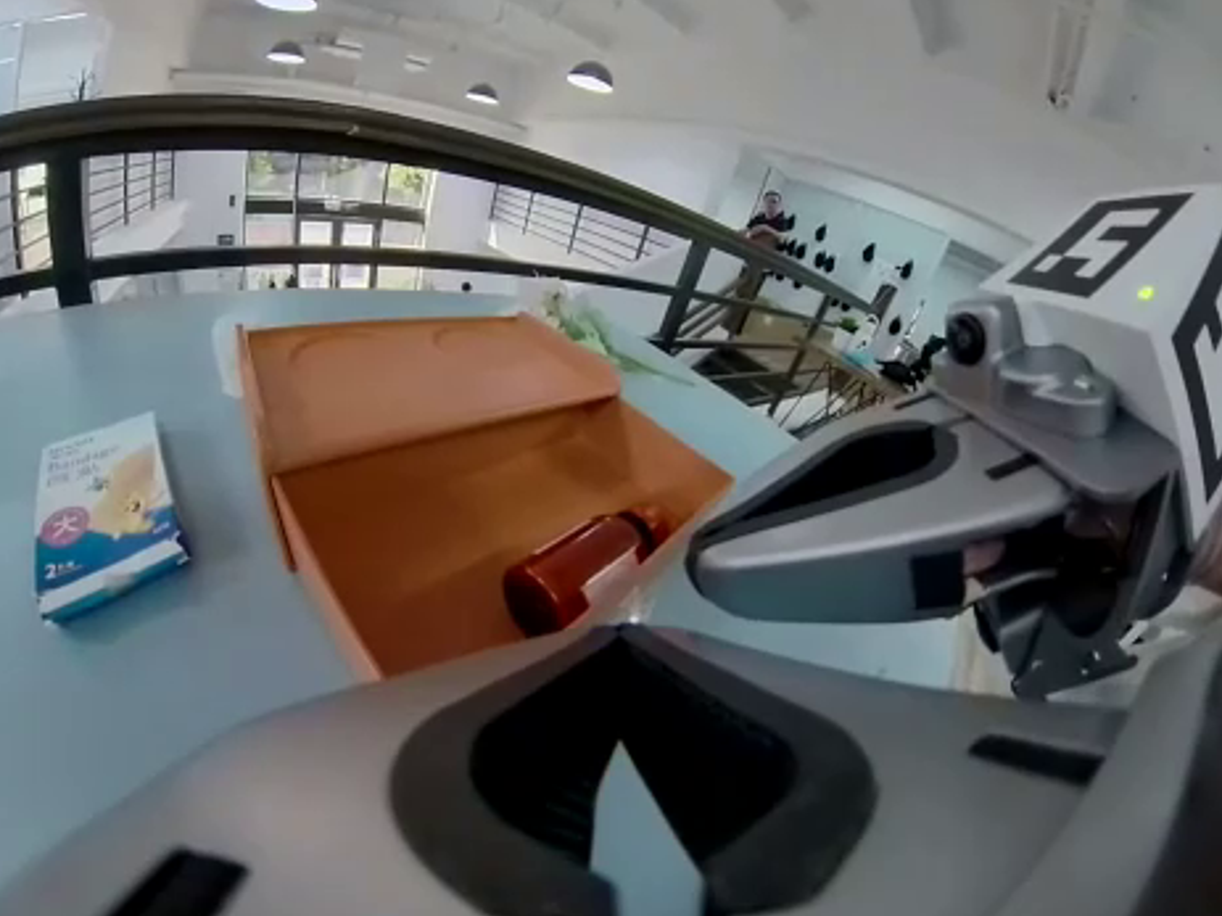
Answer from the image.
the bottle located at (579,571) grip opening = 0.036 m
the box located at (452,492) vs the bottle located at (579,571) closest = The bottle
